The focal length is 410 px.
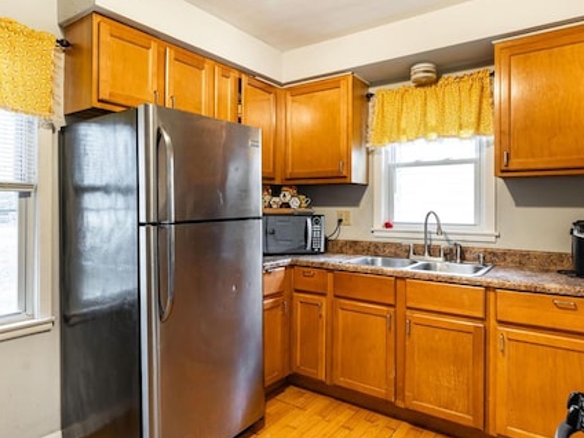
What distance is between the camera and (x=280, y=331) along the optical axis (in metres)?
2.68

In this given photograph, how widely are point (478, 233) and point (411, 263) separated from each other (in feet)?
1.54

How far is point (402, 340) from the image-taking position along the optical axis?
2350 millimetres

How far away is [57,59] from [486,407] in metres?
2.82

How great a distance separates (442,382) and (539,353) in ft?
1.65

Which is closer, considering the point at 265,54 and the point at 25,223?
the point at 25,223

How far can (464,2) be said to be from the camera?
2.32m

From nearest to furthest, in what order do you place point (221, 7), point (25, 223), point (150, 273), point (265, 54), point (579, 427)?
1. point (579, 427)
2. point (150, 273)
3. point (25, 223)
4. point (221, 7)
5. point (265, 54)

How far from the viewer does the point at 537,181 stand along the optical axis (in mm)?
2462

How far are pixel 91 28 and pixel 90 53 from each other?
12cm

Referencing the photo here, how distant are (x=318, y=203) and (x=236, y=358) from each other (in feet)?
5.27

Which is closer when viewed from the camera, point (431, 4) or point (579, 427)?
point (579, 427)

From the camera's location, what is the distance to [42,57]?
6.34 ft

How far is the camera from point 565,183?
7.82 feet

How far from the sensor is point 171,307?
1.76m

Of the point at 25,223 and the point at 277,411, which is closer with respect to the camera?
the point at 25,223

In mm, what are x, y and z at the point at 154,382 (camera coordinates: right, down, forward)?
(-576, 682, 1715)

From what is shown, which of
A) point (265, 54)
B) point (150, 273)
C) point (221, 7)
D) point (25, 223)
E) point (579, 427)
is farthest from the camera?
point (265, 54)

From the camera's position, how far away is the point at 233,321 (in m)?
2.07

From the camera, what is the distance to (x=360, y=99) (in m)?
2.98

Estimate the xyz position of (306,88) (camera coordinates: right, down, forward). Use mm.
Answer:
(105, -974, 3017)

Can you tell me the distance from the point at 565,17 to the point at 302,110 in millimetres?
1650

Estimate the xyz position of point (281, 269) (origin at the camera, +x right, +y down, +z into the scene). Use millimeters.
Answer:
(-71, 326, 2666)
